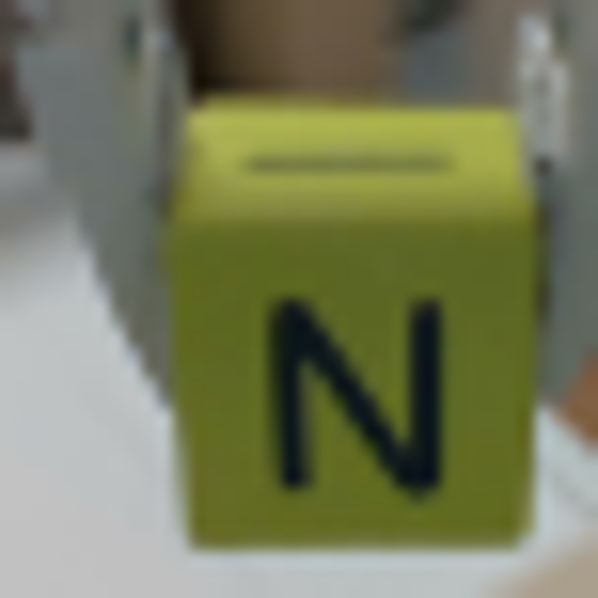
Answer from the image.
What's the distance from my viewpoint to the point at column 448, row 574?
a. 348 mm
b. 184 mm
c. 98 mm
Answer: a
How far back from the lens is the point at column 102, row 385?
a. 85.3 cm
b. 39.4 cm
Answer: b
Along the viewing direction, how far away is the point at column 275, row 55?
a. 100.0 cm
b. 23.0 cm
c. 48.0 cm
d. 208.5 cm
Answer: c
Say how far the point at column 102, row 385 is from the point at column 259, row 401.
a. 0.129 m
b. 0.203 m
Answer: b
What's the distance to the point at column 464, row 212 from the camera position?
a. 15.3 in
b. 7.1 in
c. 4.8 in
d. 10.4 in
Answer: b
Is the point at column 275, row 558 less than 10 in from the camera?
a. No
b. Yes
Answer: a
